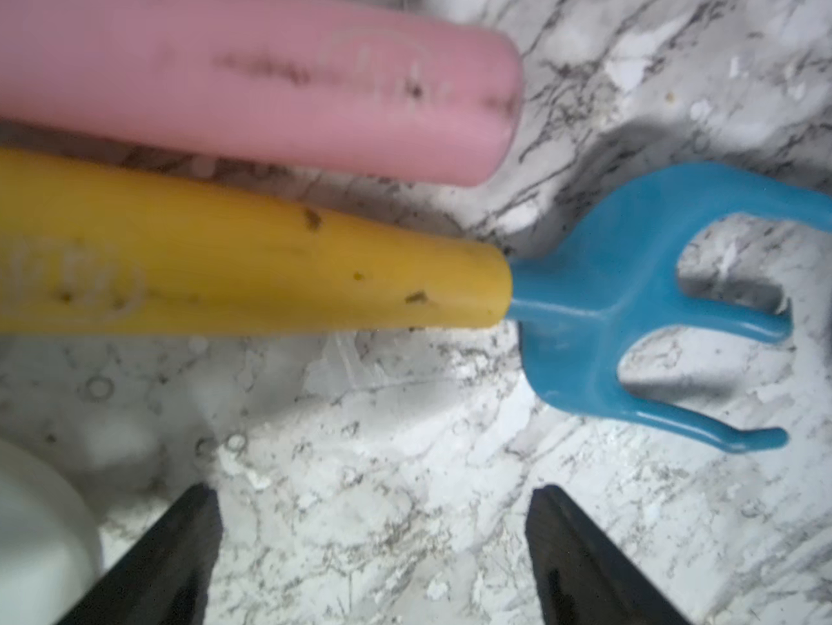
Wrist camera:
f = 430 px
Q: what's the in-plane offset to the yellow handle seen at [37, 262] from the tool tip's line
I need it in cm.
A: left by 4.2 cm and up by 6.3 cm
